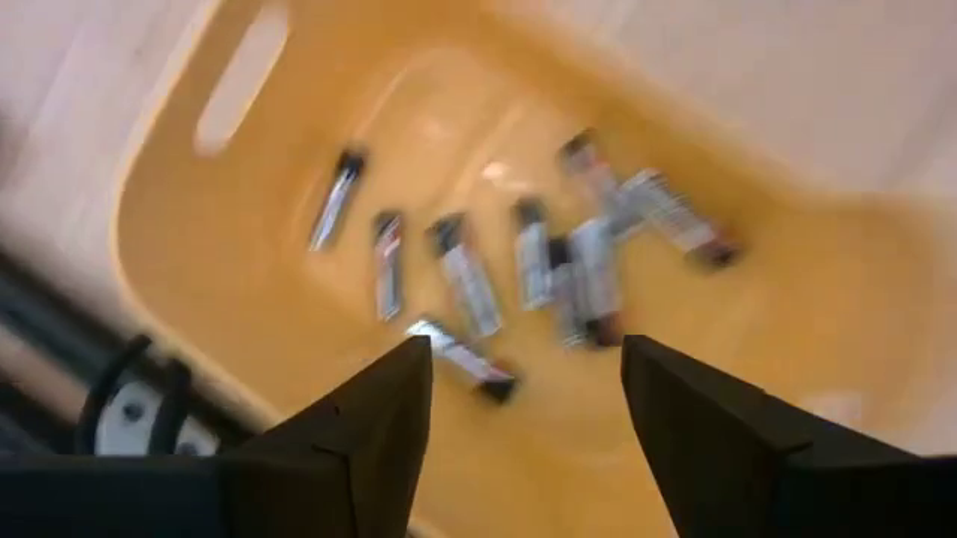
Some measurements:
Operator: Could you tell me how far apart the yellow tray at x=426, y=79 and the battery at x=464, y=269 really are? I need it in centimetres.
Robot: approximately 7.9 centimetres
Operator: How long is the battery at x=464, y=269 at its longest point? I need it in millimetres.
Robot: approximately 52 millimetres
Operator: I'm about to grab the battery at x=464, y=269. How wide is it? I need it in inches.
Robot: approximately 0.6 inches
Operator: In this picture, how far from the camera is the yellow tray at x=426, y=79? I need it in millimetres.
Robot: approximately 198 millimetres
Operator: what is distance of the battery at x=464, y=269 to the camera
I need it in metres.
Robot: approximately 0.199 metres
